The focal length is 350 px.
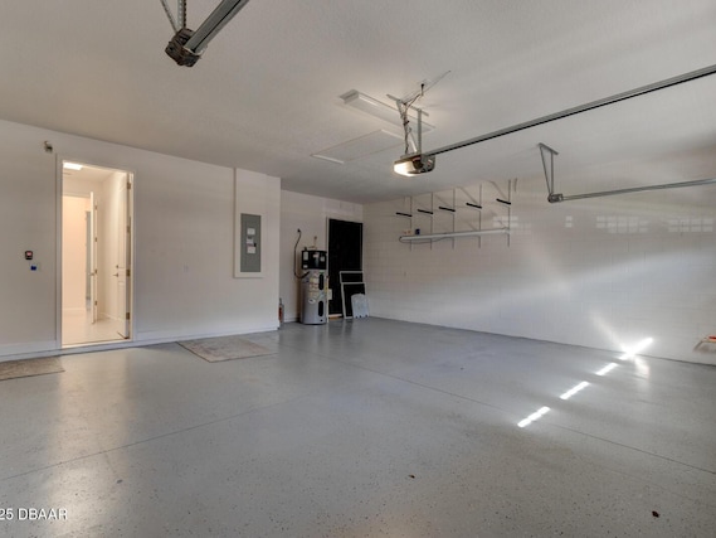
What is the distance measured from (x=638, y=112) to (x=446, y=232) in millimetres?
4138

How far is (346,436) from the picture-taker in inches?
99.9

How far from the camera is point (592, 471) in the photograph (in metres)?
2.10

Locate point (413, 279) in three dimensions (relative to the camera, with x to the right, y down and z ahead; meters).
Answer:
(1.30, 0.23, 8.15)

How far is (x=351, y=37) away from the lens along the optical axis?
259 cm

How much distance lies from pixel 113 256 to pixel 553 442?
7.55 meters

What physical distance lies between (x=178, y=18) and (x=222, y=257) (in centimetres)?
418

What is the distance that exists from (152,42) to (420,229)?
6.13 metres

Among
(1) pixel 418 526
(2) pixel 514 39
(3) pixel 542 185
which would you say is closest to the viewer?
(1) pixel 418 526

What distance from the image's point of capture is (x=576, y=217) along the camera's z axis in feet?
18.5

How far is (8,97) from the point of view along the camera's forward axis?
3777mm

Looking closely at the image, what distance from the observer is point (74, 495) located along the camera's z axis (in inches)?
74.7

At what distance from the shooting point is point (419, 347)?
18.0 feet

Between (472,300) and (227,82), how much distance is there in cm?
562

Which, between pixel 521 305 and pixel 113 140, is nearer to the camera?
pixel 113 140

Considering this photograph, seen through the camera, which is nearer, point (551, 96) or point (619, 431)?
point (619, 431)

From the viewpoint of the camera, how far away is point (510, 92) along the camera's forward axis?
3308 millimetres

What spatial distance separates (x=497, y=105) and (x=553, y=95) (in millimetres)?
502

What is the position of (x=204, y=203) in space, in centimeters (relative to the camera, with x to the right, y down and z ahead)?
(-254, -109, 598)

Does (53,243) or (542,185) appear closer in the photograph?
(53,243)

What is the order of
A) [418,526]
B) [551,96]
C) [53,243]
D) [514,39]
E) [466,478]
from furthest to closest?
1. [53,243]
2. [551,96]
3. [514,39]
4. [466,478]
5. [418,526]

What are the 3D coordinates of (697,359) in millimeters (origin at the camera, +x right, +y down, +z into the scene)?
(4566, 1216, 4586)

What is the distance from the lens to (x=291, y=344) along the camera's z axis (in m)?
5.56
